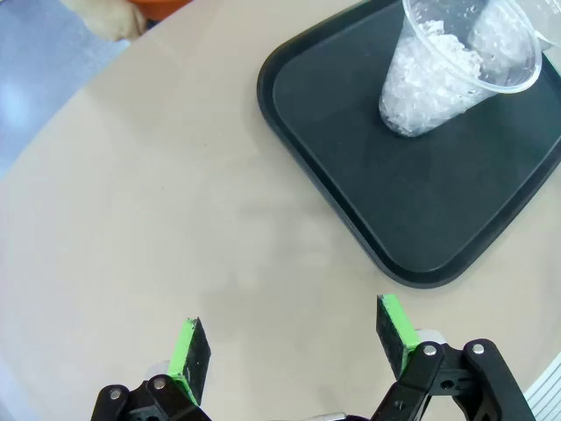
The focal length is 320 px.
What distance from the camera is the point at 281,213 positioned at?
0.29 m

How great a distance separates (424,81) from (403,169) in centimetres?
12.9

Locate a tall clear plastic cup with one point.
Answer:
(447, 79)

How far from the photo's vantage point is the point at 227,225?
0.29 metres

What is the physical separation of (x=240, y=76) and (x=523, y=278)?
1.224 feet

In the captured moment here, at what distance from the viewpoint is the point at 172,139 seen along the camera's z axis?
11.66 inches

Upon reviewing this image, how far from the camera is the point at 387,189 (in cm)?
28.2

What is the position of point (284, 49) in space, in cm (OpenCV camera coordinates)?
(-0.4, -17.5, 27.6)

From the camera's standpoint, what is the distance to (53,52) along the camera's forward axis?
1091 mm

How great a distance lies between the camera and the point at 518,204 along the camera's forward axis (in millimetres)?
278

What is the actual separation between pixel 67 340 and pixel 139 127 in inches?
10.38

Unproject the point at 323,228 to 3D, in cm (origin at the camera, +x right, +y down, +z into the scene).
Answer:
(3.2, 0.0, 28.6)

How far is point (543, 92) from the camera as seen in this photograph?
279 mm

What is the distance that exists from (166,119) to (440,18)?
266 millimetres

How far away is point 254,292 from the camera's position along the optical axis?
0.29 metres
